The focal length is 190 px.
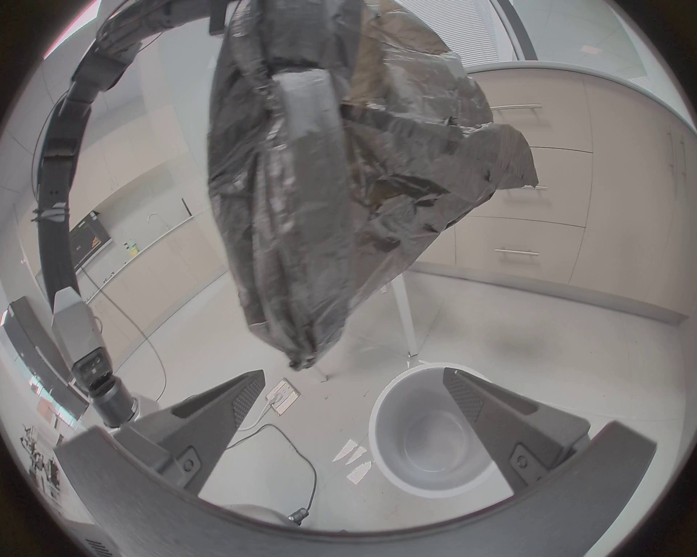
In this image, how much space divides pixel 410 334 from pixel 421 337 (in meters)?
0.143

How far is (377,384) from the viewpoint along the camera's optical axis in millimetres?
557

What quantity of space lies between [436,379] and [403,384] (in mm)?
70

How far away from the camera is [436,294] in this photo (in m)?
0.783

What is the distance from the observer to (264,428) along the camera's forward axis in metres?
0.520

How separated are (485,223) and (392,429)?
0.666 m

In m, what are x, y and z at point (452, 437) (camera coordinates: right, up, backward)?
(0.263, -0.405, -0.347)

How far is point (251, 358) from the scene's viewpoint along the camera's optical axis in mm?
820

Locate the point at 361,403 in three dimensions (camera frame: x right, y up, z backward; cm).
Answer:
(3.8, -39.0, -52.0)

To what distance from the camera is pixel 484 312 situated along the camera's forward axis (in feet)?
2.019

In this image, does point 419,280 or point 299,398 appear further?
point 419,280

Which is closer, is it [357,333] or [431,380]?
[431,380]

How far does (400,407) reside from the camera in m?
0.348

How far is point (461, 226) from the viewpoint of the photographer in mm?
602

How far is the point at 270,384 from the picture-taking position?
26.58 inches

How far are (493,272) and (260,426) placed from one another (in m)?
1.088

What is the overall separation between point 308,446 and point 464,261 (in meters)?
0.857

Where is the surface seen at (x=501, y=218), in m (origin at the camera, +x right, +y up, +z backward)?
(0.494, 0.193, -0.489)

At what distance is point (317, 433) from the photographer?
1.552 ft

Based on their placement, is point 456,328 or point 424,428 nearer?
point 424,428

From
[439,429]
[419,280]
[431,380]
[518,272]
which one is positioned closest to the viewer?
[431,380]

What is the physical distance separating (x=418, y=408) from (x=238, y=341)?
3.256ft

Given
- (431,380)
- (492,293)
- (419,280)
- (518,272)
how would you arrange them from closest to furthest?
(431,380), (518,272), (492,293), (419,280)
